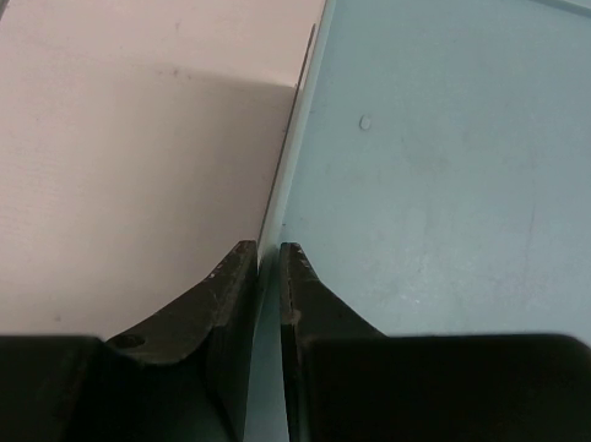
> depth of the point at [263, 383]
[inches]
5.9 in.
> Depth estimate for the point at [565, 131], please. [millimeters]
182 mm.
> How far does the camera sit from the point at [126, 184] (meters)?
0.313 m.
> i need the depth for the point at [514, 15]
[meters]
0.184 m.
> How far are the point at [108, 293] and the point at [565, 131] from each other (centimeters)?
26.3 cm.
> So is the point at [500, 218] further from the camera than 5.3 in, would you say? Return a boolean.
True
